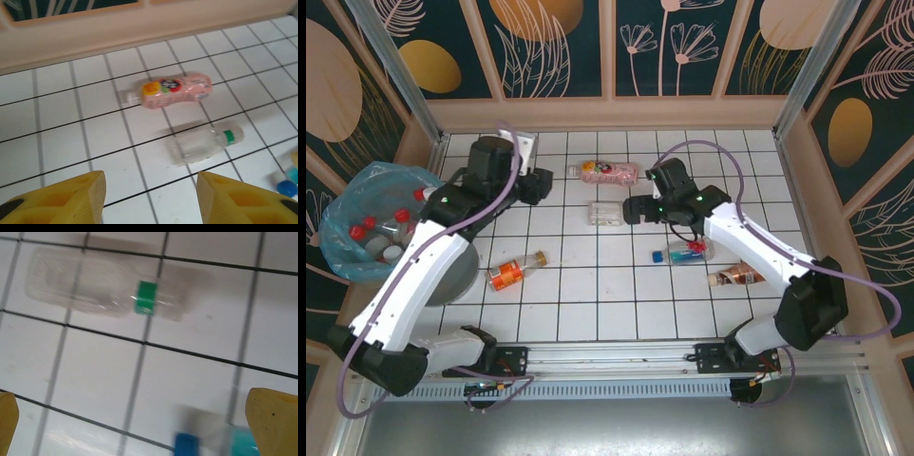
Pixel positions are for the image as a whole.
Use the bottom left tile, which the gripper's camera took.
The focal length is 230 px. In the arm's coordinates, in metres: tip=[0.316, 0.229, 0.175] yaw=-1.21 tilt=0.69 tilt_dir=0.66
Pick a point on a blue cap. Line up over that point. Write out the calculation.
Blue cap: at (187, 446)
Going straight down, the gripper lands at: (165, 376)
Offset right in the image ≈ 0.019 m
Offset up in the image ≈ -0.057 m
Image right, in the arm's axes = (cos(yaw), sin(yaw)) = (cos(-1.21), sin(-1.21)) = (0.353, -0.936)
Image up, in the arm's axes = (-sin(yaw), cos(yaw)) = (0.936, 0.353)
Move = offset right · image right + offset up · image up = 0.019 · (0.353, -0.936) + (-0.057) · (0.936, 0.353) = (-0.047, -0.038) m
Target = tip + move = (0.316, 0.229) + (-0.047, -0.038) = (0.269, 0.191) m
Length of the move = √((-0.047)² + (-0.038)²) = 0.060 m
Lined up before moving (within 0.02 m)? 0.060 ≥ 0.02, so no
